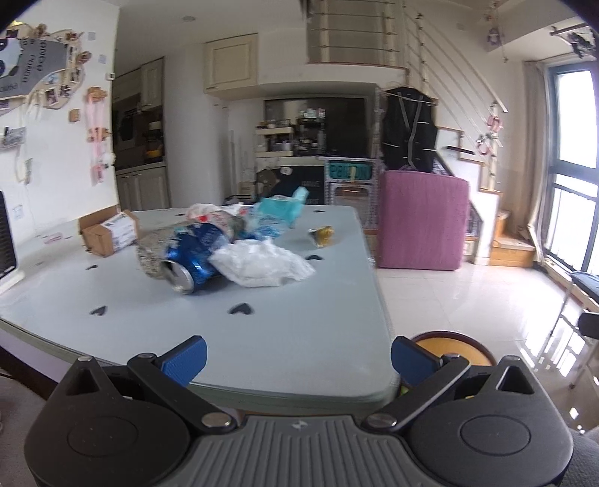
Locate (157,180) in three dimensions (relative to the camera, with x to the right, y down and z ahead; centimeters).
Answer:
(-131.0, -84.0, 226.4)

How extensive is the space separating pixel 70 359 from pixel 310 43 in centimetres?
237.6

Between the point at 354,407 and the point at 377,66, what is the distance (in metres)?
2.229

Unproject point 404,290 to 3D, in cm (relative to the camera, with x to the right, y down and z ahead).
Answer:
(71.3, 12.5, 180.2)

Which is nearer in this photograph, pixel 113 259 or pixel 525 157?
pixel 113 259

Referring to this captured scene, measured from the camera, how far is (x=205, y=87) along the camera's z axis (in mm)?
1843

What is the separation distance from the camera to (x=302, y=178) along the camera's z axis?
2186 millimetres

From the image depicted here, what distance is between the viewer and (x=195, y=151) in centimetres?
211.6

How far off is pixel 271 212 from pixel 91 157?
1.245 metres

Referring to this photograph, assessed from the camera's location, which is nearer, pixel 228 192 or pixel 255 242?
pixel 255 242

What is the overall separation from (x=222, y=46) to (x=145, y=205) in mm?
1633

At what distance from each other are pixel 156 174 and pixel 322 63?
1.724 metres

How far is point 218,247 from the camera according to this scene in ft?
1.187

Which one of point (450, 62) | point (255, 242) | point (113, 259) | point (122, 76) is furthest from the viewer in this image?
point (122, 76)

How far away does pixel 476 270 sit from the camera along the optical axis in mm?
2037

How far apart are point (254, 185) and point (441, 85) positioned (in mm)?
1782

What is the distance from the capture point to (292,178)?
7.242 feet

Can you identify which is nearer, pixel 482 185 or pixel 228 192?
pixel 482 185

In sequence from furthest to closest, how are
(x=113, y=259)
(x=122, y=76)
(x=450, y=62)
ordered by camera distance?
1. (x=122, y=76)
2. (x=450, y=62)
3. (x=113, y=259)

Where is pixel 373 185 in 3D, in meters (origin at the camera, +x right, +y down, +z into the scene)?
(0.572, -0.659, 2.041)

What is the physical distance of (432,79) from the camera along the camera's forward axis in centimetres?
160.5

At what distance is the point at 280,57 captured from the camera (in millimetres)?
1680

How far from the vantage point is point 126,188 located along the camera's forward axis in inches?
91.58
